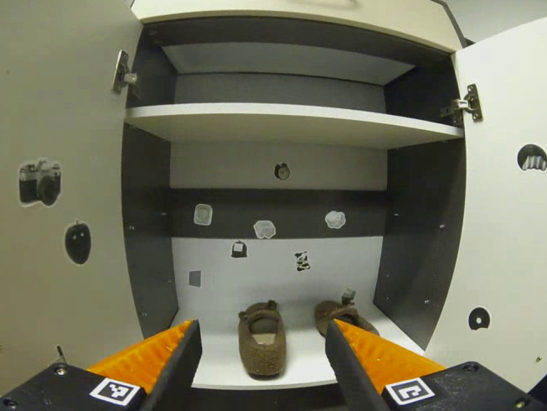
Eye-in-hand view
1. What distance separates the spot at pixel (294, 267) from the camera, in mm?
About 589 mm
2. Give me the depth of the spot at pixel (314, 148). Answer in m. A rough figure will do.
About 0.57 m
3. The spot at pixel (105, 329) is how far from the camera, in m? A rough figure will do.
About 0.21 m
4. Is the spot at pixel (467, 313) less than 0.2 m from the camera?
No
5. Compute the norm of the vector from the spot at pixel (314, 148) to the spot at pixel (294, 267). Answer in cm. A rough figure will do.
About 30 cm
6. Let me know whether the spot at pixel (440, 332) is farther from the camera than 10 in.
Yes
